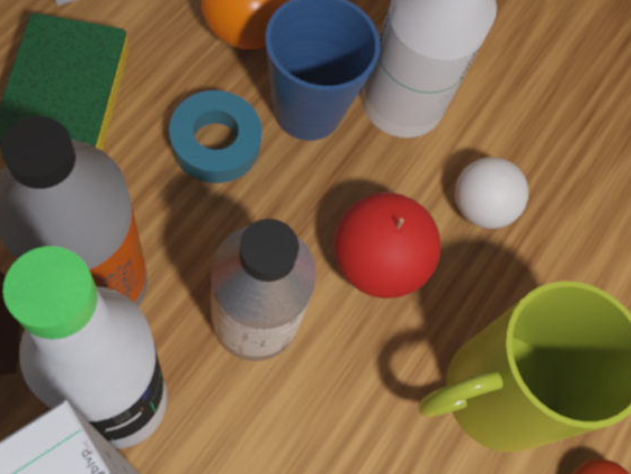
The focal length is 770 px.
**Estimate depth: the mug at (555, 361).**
about 0.513 m

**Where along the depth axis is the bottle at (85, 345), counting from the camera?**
about 0.300 m

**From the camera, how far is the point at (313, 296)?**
about 0.524 m

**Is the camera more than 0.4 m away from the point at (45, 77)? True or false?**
true

